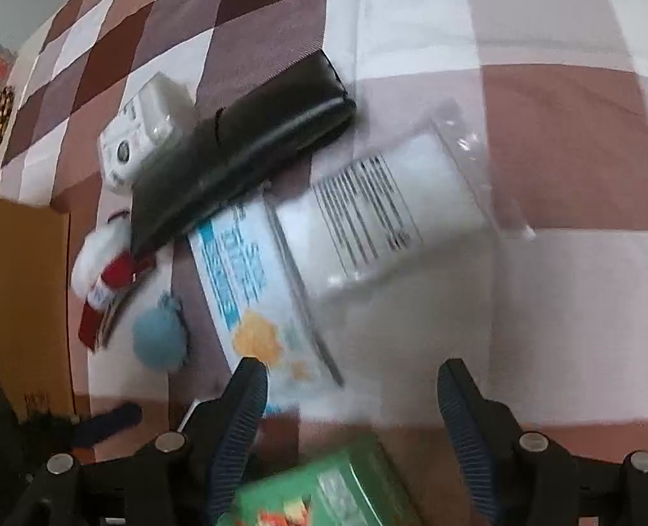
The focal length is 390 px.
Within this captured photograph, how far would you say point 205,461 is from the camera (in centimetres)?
7.4

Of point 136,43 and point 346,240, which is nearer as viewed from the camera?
point 346,240

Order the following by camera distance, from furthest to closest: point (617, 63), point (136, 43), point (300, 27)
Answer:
point (136, 43), point (300, 27), point (617, 63)

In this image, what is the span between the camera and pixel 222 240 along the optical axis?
22.6 centimetres

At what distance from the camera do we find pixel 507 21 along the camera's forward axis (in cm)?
18.9

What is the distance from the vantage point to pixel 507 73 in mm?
187

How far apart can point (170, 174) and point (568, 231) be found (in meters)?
0.228

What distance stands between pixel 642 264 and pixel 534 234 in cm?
6.3

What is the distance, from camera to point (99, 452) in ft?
0.918

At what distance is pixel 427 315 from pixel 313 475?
3.80 inches

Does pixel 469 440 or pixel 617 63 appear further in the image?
pixel 617 63

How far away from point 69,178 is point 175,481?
1.219 feet

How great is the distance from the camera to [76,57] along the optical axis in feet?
1.241

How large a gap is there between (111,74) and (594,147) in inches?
16.72

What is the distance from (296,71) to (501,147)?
4.72 inches

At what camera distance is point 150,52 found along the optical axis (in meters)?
0.309

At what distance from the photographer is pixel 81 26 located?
0.396 m

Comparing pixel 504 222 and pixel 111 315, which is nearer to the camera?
pixel 504 222

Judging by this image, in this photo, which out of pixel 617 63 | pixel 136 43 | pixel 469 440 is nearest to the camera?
pixel 469 440

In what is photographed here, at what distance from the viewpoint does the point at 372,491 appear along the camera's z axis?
0.526 ft

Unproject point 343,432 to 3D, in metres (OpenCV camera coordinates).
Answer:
(0.009, 0.093, 0.201)

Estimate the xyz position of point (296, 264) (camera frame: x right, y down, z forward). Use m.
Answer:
(-0.014, 0.001, 0.204)

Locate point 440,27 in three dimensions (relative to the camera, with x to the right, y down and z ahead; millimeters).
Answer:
(70, -147, 205)
